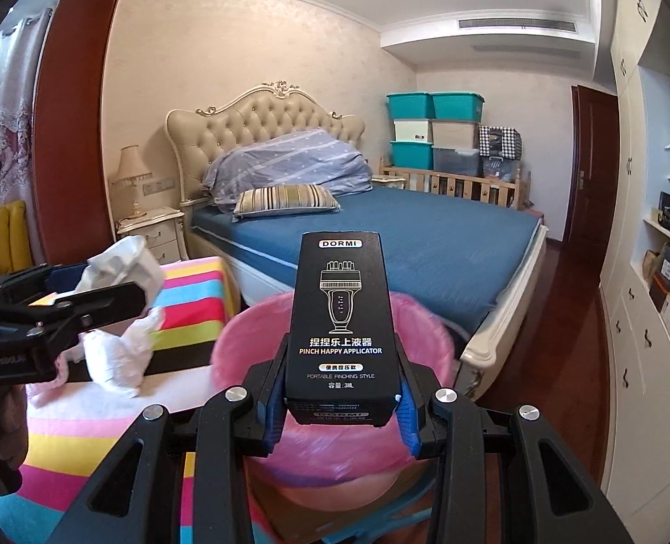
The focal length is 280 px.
Could you estimate how far the point at (x=560, y=356) is from the camera (feet)? Digits only. Answer: 3.8
Could you estimate how far the point at (x=402, y=219) is from the camera (feet)? Digits only. Answer: 4.3
Could you estimate how far the point at (x=502, y=103) is from the camera (feet)? Digits only. Answer: 9.0
Could you estimate how far the point at (x=276, y=191) is from the camera (feet)? Digits only. Answer: 4.7
Could you estimate how far the point at (x=232, y=349) is from the camera (feet)? Digits only. Answer: 0.9
Could you estimate how far the point at (x=504, y=63) is from the camera (feet)? Digits only. Answer: 8.0
